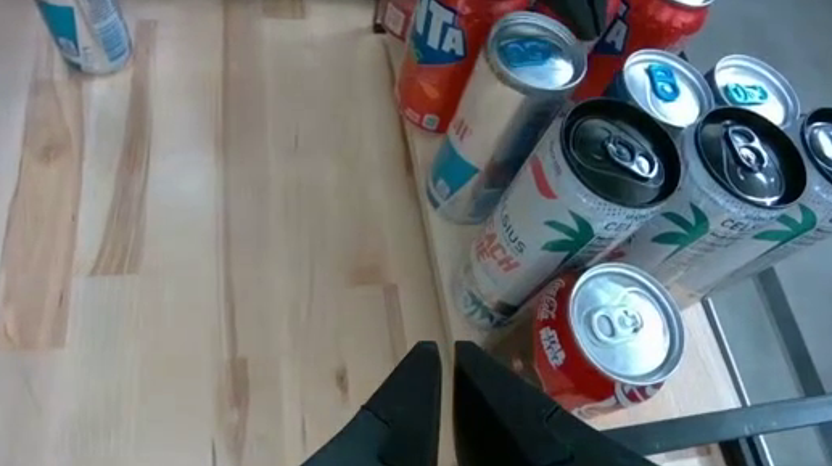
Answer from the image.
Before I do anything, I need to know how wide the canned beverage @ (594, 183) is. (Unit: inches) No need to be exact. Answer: The span of the canned beverage @ (594, 183) from edge to edge is 2in.
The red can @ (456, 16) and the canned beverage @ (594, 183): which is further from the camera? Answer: From the camera's viewpoint, the farther of the red can @ (456, 16) and the canned beverage @ (594, 183) is the red can.
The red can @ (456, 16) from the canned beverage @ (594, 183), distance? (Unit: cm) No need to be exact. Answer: The segment joining the red can @ (456, 16) and the canned beverage @ (594, 183) has a length of 15cm.
